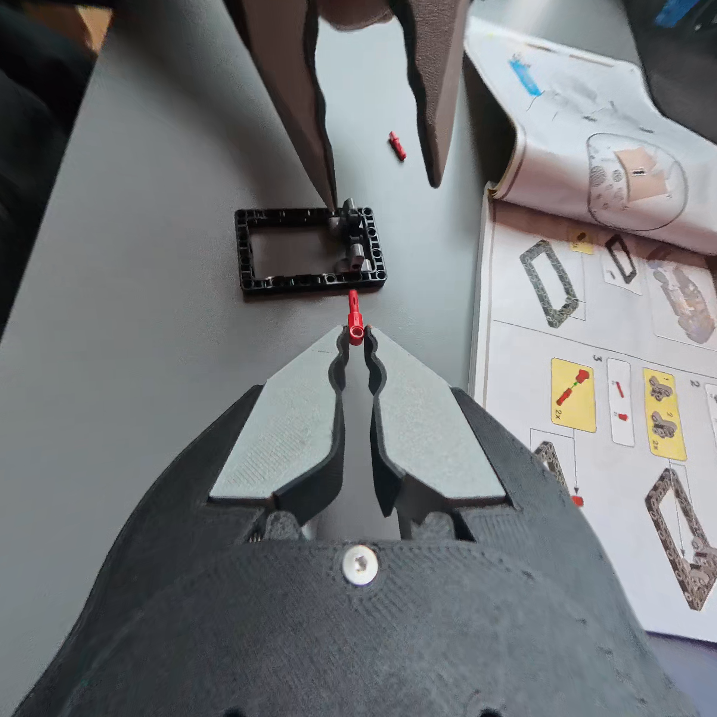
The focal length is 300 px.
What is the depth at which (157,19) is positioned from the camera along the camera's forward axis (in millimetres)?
230

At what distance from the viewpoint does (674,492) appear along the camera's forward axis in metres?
0.181

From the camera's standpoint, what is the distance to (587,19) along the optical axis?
332 mm

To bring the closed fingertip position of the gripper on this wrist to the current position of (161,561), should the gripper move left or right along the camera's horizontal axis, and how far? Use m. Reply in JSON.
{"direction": "left", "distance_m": 0.035}

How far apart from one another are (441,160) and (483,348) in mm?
106

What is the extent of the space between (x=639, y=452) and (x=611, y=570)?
0.185 m

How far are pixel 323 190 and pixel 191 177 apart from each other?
0.369ft

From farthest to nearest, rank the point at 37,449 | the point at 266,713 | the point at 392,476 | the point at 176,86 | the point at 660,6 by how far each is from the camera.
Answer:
the point at 660,6 > the point at 176,86 > the point at 37,449 > the point at 392,476 > the point at 266,713

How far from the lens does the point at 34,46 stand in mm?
182

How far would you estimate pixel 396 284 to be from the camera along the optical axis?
0.646 feet

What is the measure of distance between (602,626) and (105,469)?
0.605ft

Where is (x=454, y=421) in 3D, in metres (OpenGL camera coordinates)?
(0.027, -0.018, -0.083)

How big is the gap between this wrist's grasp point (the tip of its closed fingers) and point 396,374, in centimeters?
5.6

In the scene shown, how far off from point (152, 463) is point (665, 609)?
276 millimetres

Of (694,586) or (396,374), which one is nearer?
(396,374)

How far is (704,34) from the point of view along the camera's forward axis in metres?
0.269

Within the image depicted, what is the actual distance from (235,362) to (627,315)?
0.266 m

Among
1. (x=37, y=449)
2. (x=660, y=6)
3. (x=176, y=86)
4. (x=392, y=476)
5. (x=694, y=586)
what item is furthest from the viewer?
(x=660, y=6)

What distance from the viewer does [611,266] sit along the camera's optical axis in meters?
0.224

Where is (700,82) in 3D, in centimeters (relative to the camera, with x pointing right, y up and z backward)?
(30.2, 24.4, -26.6)

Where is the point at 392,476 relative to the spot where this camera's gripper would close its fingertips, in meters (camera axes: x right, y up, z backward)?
(0.008, -0.042, 0.083)

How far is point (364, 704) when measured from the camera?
3.7cm

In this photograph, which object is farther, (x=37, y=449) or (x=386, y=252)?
(x=386, y=252)

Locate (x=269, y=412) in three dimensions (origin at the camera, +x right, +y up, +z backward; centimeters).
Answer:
(-2.5, -1.5, -8.5)

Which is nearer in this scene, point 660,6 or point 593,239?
point 593,239

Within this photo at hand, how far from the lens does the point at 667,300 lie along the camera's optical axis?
0.224 m

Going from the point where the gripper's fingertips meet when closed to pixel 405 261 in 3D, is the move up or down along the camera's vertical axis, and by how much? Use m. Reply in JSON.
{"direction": "up", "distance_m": 0.051}
